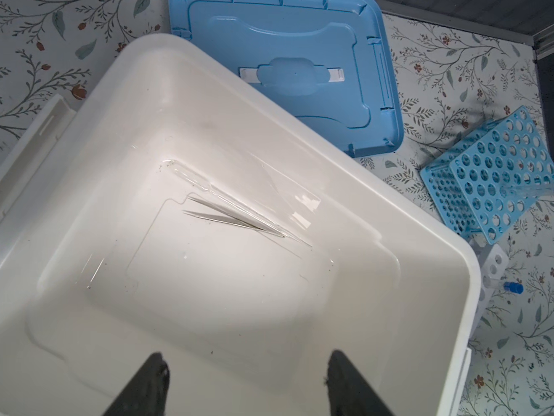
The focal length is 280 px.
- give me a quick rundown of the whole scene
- A large white plastic bin sits open on a surface with a leafy floral print, with metal tweezers and a thin clear plastic item lying at the bottom. A blue lid is behind it and a light blue rack with round holes is off to the right. Two dark gripper fingers show at the bottom edge.
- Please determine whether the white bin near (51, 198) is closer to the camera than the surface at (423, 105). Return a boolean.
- True
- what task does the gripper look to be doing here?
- probably picking tweezers out of a bin
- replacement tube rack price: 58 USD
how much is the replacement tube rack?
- The replacement tube rack is 58 USD.
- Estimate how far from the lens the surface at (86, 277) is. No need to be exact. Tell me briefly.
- Estimated at 29 centimeters.
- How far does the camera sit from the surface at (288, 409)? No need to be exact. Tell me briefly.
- About 35 centimeters from the camera.
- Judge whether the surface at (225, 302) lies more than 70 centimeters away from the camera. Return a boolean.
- False
